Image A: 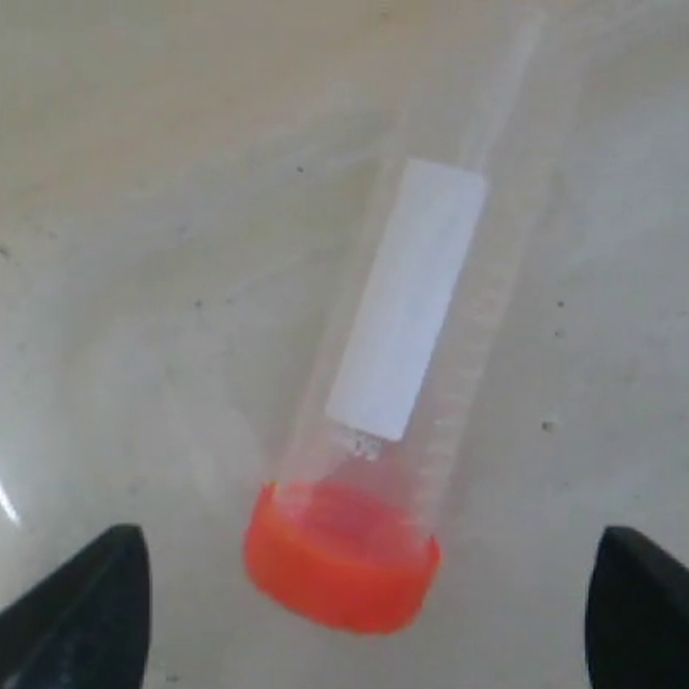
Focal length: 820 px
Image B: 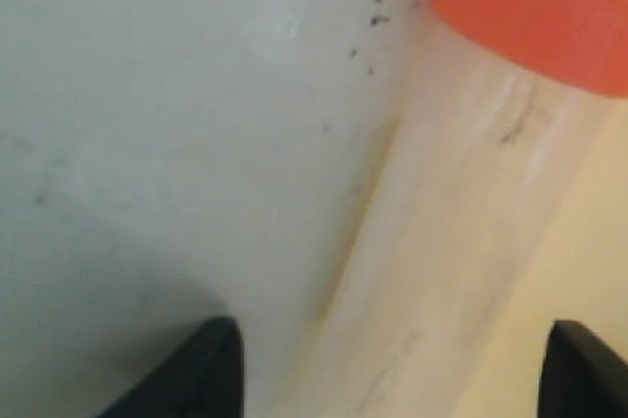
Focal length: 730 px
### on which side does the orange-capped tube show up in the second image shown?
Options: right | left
right

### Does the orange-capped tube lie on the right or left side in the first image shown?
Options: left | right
right

